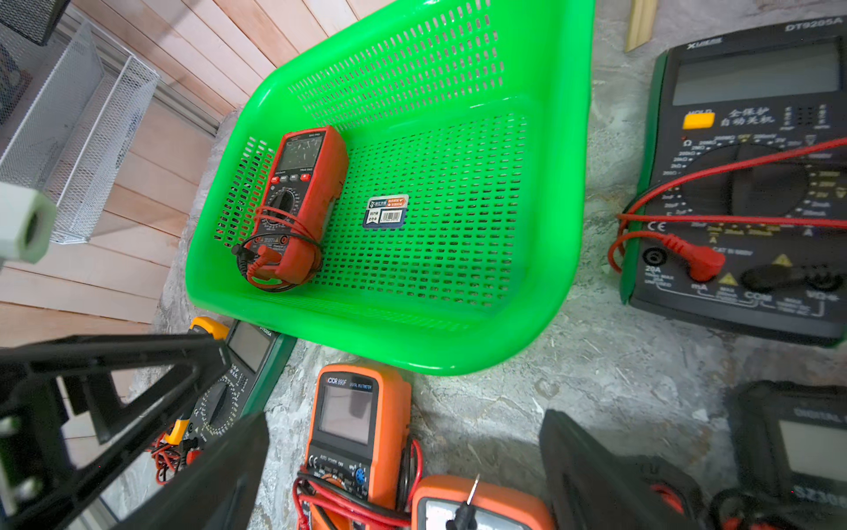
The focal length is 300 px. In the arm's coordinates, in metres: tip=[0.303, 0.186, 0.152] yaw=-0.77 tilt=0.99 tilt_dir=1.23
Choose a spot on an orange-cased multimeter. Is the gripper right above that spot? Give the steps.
Orange-cased multimeter: pixel (363, 394)
Where the gripper would land: (516, 413)
Error right in the picture: about -0.097 m
Error up in the picture: about 0.011 m
Picture right, in the arm's axes = (cos(yaw), sin(yaw)) = (cos(-0.77), sin(-0.77)) = (0.718, -0.696)
Picture up, in the arm's axes = (-sin(yaw), cos(yaw)) = (0.696, 0.718)
Move = error right * picture right + error up * picture up = -0.097 * (0.718, -0.696) + 0.011 * (0.696, 0.718) = (-0.062, 0.075) m
Target = tip + move = (0.303, 0.186) + (-0.062, 0.075) = (0.241, 0.261) m
Length of the move = sqrt((-0.062)^2 + 0.075^2) = 0.097 m
Lined up (within 0.02 m)? 0.097 >= 0.02, so no
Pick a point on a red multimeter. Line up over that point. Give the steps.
Red multimeter: pixel (280, 252)
Where the gripper would land: (516, 413)
Error right in the picture: about -0.199 m
Error up in the picture: about 0.134 m
Picture right, in the arm's axes = (cos(yaw), sin(yaw)) = (cos(-0.77), sin(-0.77)) = (0.718, -0.696)
Picture up, in the arm's axes = (-sin(yaw), cos(yaw)) = (0.696, 0.718)
Move = error right * picture right + error up * picture up = -0.199 * (0.718, -0.696) + 0.134 * (0.696, 0.718) = (-0.050, 0.235) m
Target = tip + move = (0.303, 0.186) + (-0.050, 0.235) = (0.253, 0.421) m
Length of the move = sqrt((-0.050)^2 + 0.235^2) = 0.240 m
Lined up to begin with (within 0.02 m)? 0.240 >= 0.02, so no
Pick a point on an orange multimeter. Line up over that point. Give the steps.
Orange multimeter: pixel (507, 509)
Where the gripper would land: (516, 413)
Error right in the picture: about -0.001 m
Error up in the picture: about -0.041 m
Picture right, in the arm's axes = (cos(yaw), sin(yaw)) = (cos(-0.77), sin(-0.77)) = (0.718, -0.696)
Picture up, in the arm's axes = (-sin(yaw), cos(yaw)) = (0.696, 0.718)
Move = error right * picture right + error up * picture up = -0.001 * (0.718, -0.696) + (-0.041) * (0.696, 0.718) = (-0.029, -0.029) m
Target = tip + move = (0.303, 0.186) + (-0.029, -0.029) = (0.274, 0.157) m
Length of the move = sqrt((-0.029)^2 + (-0.029)^2) = 0.041 m
Lined up to begin with (within 0.02 m)? 0.041 >= 0.02, so no
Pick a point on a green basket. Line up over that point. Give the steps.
Green basket: pixel (451, 89)
Where the gripper would land: (516, 413)
Error right in the picture: about -0.018 m
Error up in the picture: about 0.269 m
Picture right, in the arm's axes = (cos(yaw), sin(yaw)) = (cos(-0.77), sin(-0.77)) = (0.718, -0.696)
Picture up, in the arm's axes = (-sin(yaw), cos(yaw)) = (0.696, 0.718)
Move = error right * picture right + error up * picture up = -0.018 * (0.718, -0.696) + 0.269 * (0.696, 0.718) = (0.174, 0.206) m
Target = tip + move = (0.303, 0.186) + (0.174, 0.206) = (0.477, 0.392) m
Length of the move = sqrt(0.174^2 + 0.206^2) = 0.270 m
Lined up to begin with (within 0.02 m)? 0.270 >= 0.02, so no
